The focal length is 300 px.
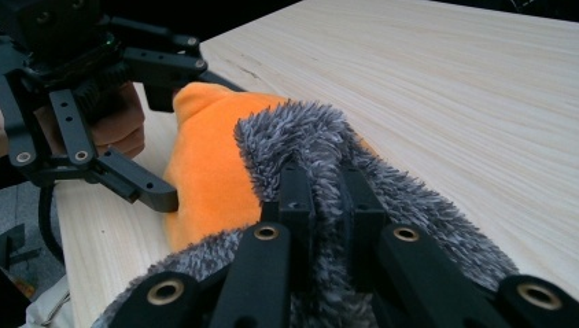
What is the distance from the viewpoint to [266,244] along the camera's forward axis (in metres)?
0.064

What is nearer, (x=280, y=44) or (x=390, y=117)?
(x=390, y=117)

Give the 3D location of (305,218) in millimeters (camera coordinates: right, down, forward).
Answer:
(4, 13, 72)

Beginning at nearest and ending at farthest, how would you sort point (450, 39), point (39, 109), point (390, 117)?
point (39, 109), point (390, 117), point (450, 39)

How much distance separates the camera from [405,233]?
6.9cm

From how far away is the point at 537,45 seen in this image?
34.9 cm

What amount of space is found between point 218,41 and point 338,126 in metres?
0.468

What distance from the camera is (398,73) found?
35.5 cm

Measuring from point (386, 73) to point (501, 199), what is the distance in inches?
8.00

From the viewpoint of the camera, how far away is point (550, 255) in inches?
7.07

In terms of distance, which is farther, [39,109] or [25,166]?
[39,109]

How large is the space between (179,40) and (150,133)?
0.593 feet

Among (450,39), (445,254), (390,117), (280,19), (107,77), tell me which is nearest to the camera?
(445,254)

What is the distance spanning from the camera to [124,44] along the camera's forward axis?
198 millimetres

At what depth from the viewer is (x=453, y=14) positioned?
1.472 ft

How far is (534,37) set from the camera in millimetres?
362

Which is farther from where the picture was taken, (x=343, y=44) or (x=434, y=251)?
(x=343, y=44)

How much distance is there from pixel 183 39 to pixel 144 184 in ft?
0.376

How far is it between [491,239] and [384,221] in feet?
0.541

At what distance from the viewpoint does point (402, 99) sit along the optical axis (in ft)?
1.040

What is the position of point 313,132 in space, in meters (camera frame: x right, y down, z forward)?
(0.010, -0.013, 0.122)

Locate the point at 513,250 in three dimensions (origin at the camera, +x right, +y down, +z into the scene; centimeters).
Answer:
(14.0, 5.4, 18.5)

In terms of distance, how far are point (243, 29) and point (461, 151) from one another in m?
0.449
